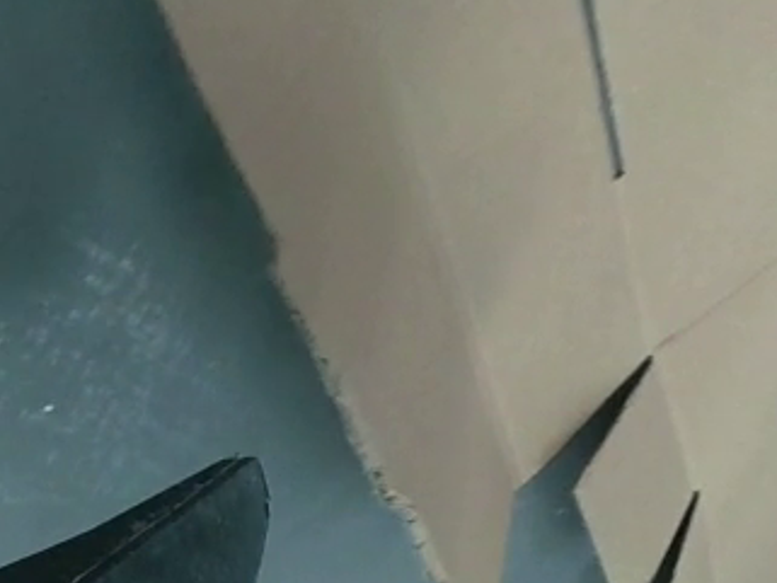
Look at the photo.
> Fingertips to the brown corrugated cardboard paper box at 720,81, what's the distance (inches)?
6.2 inches
